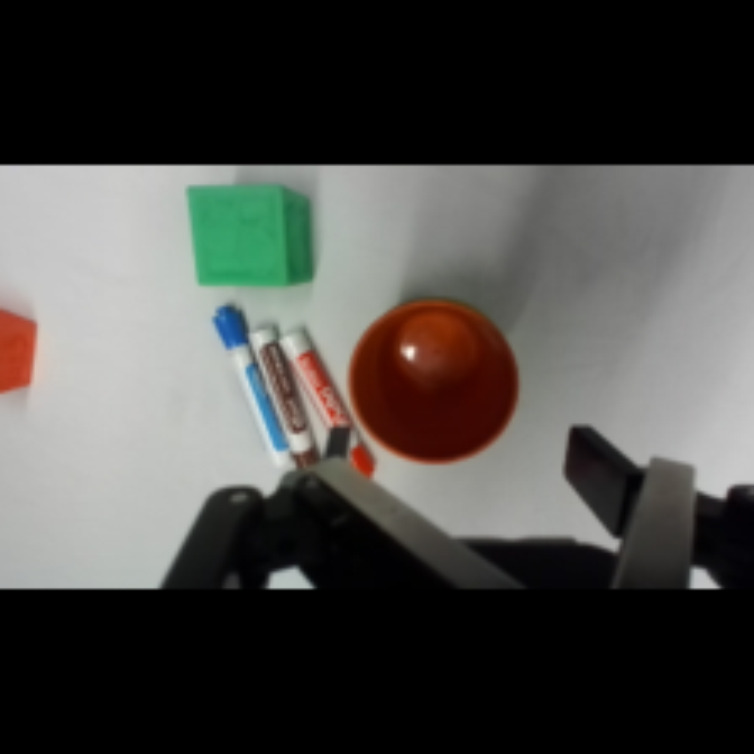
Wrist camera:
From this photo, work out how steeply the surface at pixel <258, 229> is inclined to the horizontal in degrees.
1
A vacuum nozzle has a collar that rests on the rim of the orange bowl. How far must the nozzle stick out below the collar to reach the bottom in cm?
8.2
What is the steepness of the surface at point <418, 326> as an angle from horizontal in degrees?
3
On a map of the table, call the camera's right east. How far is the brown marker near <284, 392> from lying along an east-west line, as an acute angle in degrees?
74
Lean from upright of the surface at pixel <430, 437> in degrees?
8
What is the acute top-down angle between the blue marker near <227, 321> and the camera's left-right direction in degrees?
72
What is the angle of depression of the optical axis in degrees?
74
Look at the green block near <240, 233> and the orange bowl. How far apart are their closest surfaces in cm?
5.4
